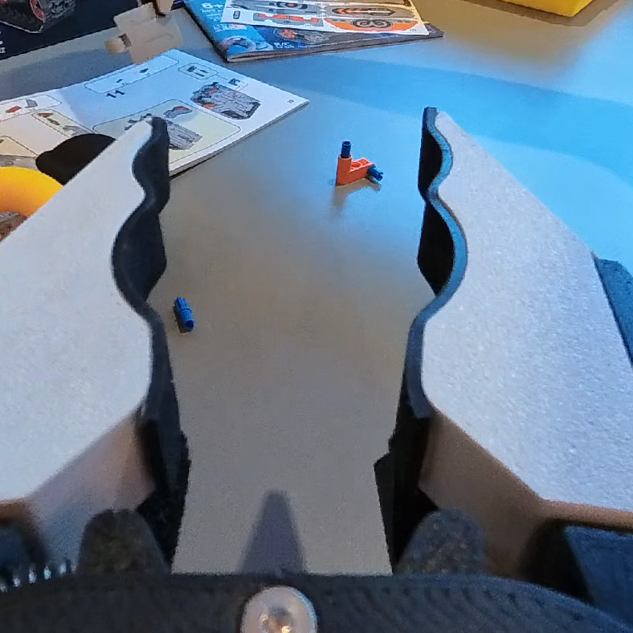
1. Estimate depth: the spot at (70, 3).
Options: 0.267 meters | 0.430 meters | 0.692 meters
0.430 meters
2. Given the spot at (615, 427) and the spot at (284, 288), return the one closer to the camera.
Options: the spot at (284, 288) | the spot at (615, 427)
the spot at (615, 427)
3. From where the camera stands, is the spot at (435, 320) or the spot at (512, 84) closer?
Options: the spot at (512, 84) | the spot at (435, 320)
the spot at (435, 320)
